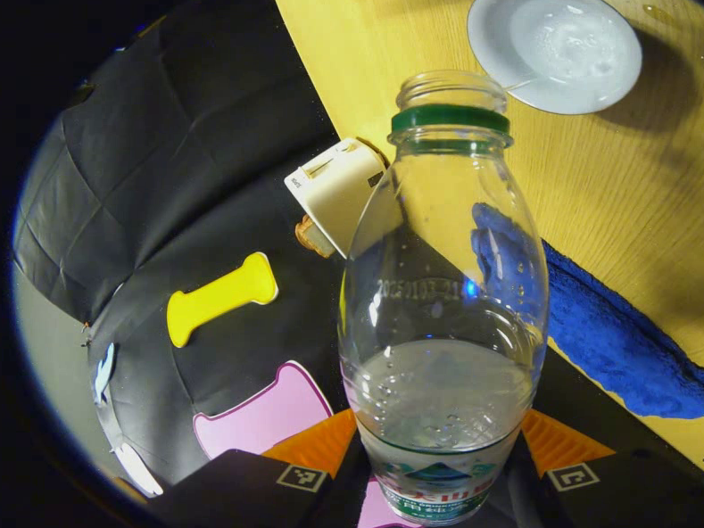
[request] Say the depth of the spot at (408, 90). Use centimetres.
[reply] 7.3 cm.
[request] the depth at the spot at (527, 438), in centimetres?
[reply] 7.5 cm.
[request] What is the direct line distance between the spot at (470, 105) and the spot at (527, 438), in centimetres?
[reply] 13.7 cm.
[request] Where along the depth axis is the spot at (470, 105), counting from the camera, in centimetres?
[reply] 6.5 cm.
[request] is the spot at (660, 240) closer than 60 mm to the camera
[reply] No.
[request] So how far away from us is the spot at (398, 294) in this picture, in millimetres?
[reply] 71 mm.
